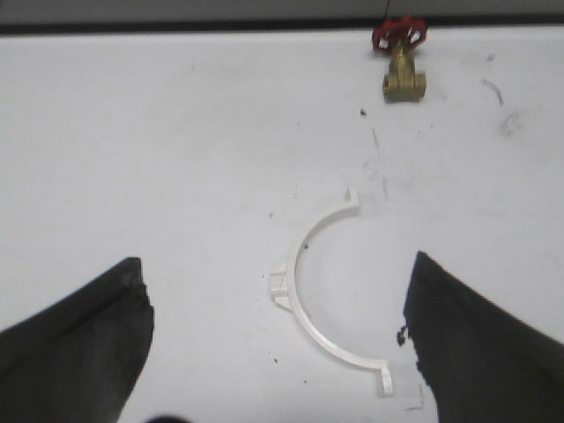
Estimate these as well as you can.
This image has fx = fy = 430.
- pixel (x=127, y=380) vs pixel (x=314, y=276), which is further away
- pixel (x=314, y=276)
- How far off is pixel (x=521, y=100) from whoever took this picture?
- 40.3 centimeters
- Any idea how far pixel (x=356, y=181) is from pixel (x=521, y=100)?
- 18.0 centimeters
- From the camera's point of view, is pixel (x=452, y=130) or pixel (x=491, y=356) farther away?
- pixel (x=452, y=130)
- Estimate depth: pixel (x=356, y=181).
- 36.4 centimeters
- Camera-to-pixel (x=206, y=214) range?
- 35.2 centimeters
